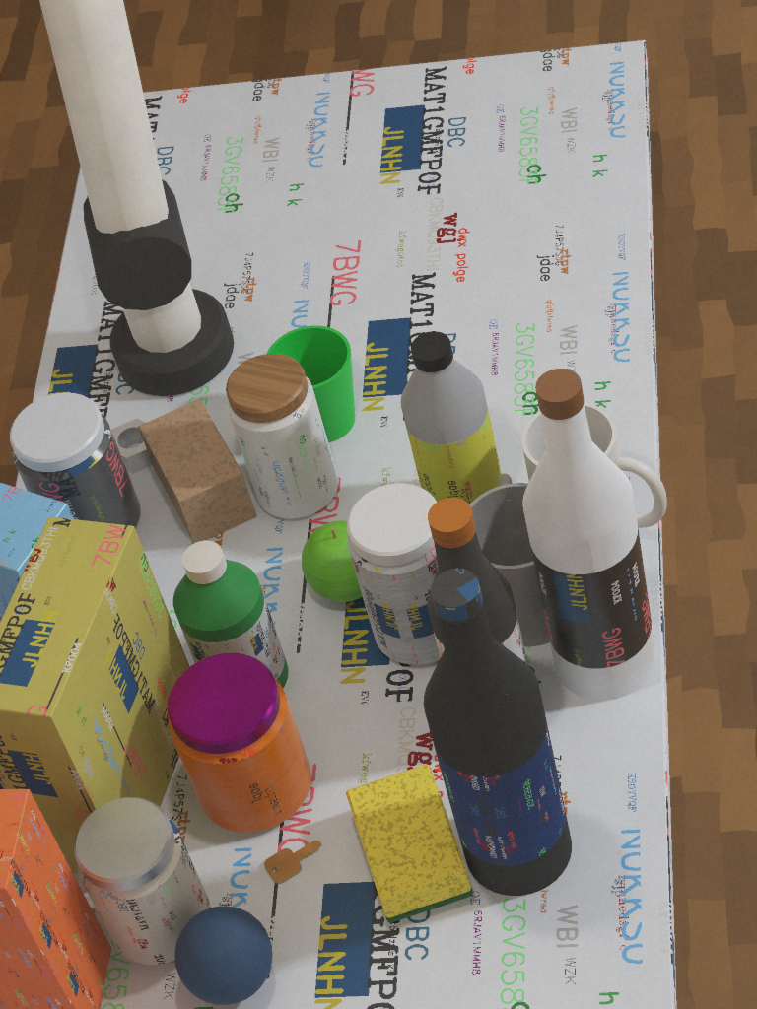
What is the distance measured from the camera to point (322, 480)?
1.86 metres

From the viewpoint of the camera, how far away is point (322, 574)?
5.857 feet

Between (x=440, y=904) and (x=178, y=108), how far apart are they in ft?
3.08

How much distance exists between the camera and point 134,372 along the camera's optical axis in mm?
1987

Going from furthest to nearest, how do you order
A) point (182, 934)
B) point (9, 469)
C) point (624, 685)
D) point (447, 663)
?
1. point (9, 469)
2. point (624, 685)
3. point (182, 934)
4. point (447, 663)

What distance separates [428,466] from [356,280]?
319mm

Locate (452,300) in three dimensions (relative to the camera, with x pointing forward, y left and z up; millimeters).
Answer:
(2018, -64, 177)

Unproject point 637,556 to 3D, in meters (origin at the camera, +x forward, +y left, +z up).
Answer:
(1.629, -0.180, -0.036)

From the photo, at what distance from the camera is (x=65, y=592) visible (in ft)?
5.25

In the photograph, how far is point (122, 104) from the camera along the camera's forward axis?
179.5cm

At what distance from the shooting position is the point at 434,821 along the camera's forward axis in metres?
1.64

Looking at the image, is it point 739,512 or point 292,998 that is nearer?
point 292,998

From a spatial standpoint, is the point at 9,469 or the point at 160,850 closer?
the point at 160,850

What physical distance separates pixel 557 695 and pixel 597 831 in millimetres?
123

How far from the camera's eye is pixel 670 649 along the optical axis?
8.244 ft

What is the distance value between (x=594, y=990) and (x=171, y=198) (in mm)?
756

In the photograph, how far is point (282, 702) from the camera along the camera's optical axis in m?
1.65

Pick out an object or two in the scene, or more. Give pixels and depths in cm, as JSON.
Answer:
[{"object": "bottle", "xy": [226, 610], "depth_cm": 169.1}, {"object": "key", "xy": [289, 861], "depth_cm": 167.2}]
